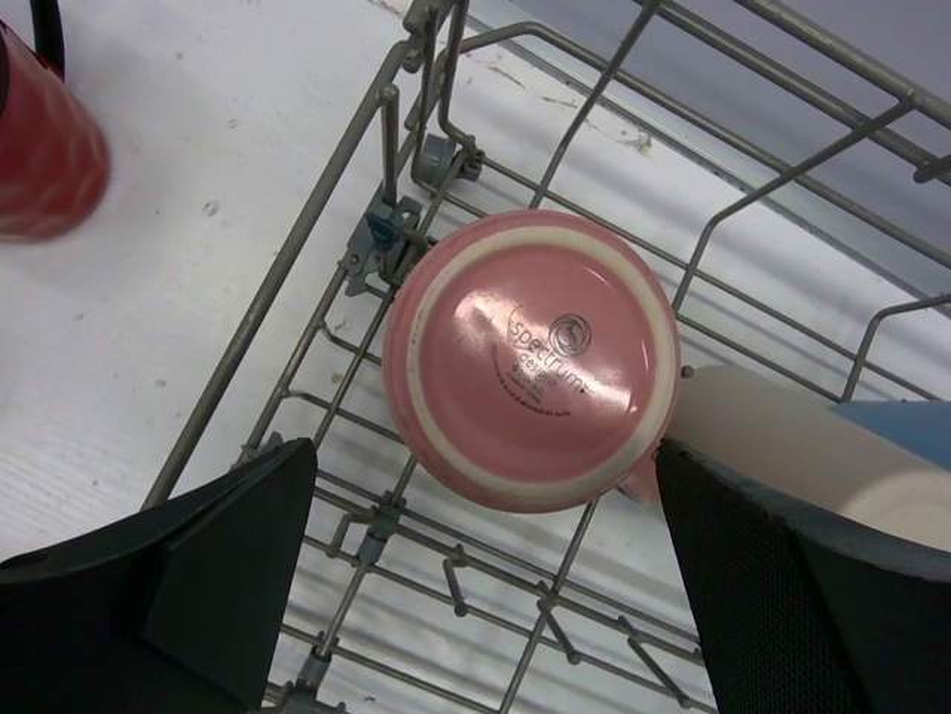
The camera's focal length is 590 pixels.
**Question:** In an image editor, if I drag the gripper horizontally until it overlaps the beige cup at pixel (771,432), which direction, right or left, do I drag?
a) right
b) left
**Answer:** a) right

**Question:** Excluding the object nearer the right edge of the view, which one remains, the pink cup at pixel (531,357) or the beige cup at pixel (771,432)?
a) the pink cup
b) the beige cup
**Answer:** a) the pink cup

